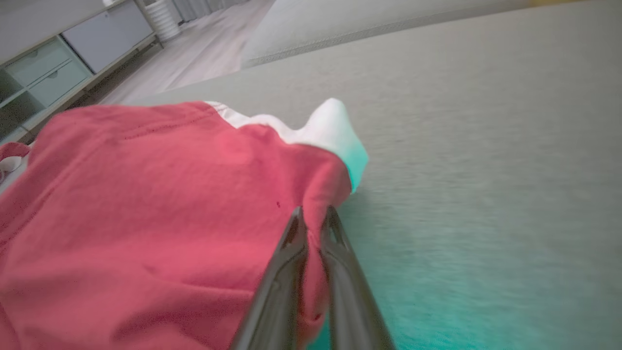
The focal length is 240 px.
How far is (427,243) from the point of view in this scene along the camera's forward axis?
103mm

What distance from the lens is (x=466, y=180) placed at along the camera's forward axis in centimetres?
11.6

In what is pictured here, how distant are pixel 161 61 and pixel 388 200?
2761 mm

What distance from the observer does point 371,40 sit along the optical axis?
0.843ft

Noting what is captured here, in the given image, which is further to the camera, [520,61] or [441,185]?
[520,61]

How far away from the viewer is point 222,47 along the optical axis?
1.854 metres

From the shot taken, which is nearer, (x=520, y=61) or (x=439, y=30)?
(x=520, y=61)

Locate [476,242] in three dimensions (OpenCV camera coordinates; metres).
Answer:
(0.069, 0.020, 0.098)

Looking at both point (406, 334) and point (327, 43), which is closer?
point (406, 334)

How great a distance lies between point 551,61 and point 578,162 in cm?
10.2

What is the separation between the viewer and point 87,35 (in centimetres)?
174.3

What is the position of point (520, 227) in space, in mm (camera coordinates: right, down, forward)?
(87, 14, 97)

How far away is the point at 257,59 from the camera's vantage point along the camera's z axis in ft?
1.538

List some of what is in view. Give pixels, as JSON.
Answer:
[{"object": "red cloth", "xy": [145, 203]}]

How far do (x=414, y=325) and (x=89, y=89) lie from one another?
2.734 m

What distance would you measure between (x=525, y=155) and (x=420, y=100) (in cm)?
7.1

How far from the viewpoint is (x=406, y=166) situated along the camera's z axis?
5.07 inches

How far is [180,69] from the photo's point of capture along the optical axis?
178.0cm
